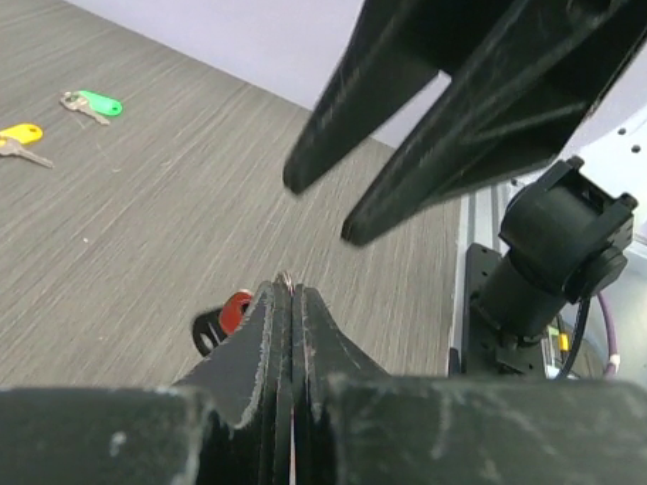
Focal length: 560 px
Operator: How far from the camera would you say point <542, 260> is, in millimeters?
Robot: ~414 mm.
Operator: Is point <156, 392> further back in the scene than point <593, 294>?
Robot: No.
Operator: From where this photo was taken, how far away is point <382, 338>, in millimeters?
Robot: ~437 mm.
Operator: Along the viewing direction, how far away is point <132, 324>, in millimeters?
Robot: ~362 mm.
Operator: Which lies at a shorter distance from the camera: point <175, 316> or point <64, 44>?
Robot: Point <175, 316>.
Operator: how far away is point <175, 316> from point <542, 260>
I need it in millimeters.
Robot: ~267 mm.
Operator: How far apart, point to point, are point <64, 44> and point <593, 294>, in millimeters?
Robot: ~590 mm.
